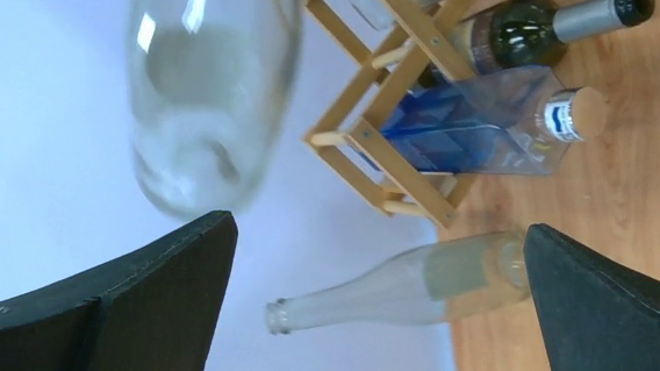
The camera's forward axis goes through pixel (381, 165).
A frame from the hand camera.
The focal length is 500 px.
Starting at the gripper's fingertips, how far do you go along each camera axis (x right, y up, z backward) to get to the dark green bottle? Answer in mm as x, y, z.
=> 112, 127, -270
